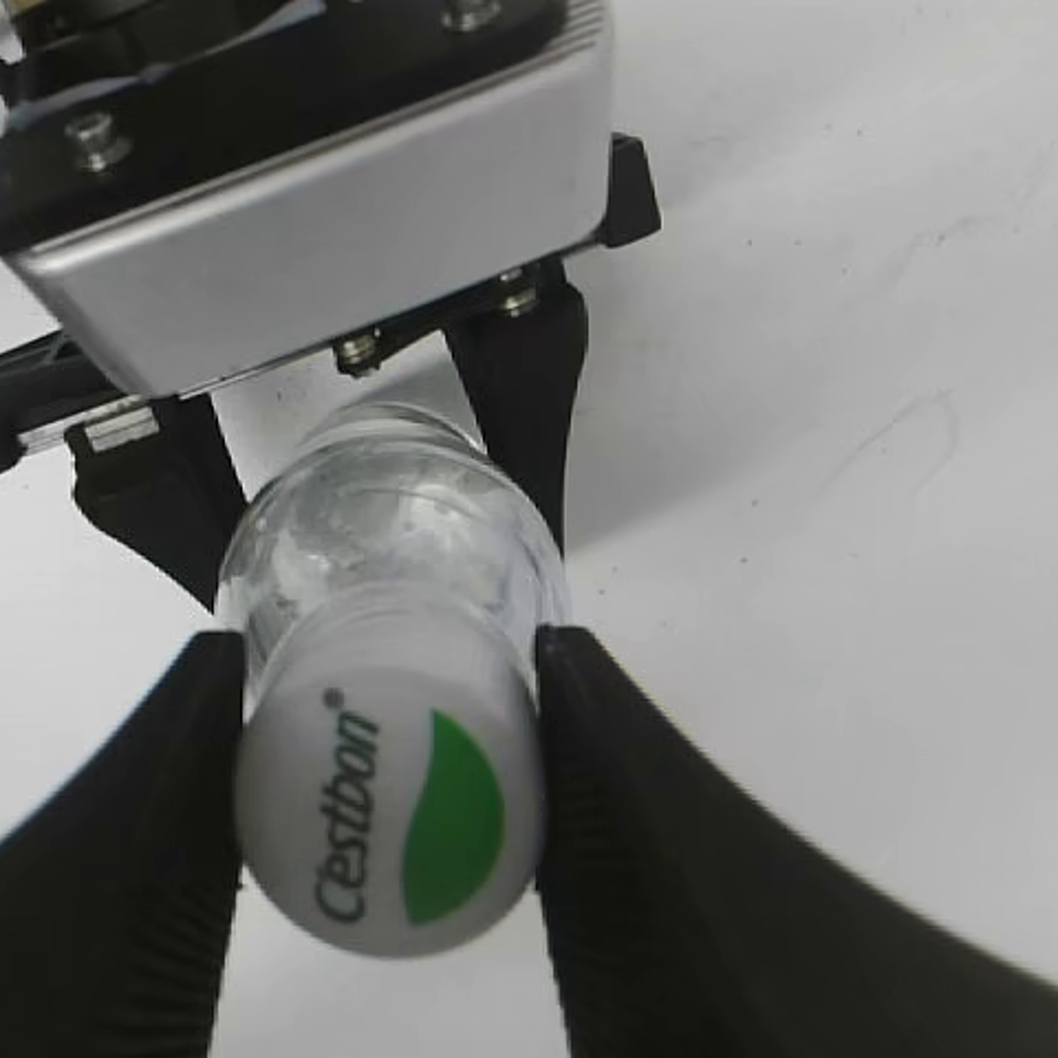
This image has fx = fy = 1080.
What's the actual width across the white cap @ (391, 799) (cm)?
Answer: Close to 3 centimetres.
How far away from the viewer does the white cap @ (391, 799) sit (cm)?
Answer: Its depth is about 10 centimetres.
